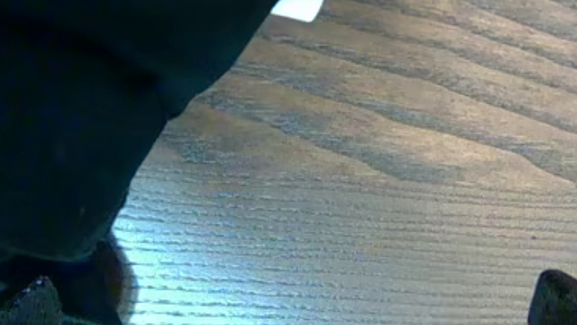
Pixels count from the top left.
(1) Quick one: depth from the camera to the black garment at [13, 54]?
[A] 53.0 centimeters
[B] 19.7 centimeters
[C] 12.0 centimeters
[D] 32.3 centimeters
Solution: [C]
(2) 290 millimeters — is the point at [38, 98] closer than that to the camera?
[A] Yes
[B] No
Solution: [A]
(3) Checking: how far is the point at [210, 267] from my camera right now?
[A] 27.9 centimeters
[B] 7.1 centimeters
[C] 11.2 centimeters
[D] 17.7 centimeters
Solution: [D]
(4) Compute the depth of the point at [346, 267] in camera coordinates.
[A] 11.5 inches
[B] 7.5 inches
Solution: [B]
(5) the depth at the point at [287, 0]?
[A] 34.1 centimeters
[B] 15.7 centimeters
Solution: [B]
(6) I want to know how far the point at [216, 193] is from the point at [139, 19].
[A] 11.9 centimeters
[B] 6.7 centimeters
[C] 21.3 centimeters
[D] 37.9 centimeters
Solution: [B]
